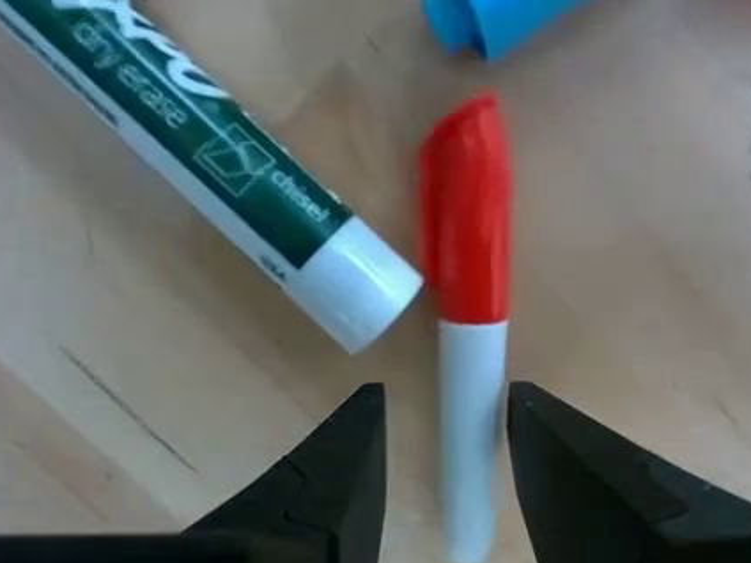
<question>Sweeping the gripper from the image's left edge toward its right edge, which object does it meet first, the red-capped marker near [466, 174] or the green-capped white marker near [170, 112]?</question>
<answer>the green-capped white marker</answer>
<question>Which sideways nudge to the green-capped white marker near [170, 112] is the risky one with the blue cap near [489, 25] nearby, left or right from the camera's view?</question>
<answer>right</answer>
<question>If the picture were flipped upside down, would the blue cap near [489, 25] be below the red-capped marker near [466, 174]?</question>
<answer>yes</answer>
